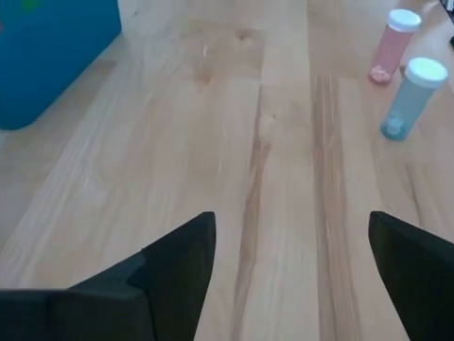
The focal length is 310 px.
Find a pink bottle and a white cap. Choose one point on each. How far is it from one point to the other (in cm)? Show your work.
Pink bottle: at (403, 24), depth ≈ 24.8 cm
White cap: at (427, 72), depth ≈ 20.6 cm
Difference in the image plane ≈ 5.4 cm
Depth difference = 24.8 - 20.6 = 4.2 cm
Total distance = √(difference in the image plane² + depth difference²) = √(5.4² + 4.2²) = 6.8 cm
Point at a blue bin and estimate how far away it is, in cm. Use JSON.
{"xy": [21, 67], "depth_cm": 21.4}
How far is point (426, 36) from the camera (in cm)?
35.7
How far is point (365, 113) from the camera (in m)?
0.269
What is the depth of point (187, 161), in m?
0.226
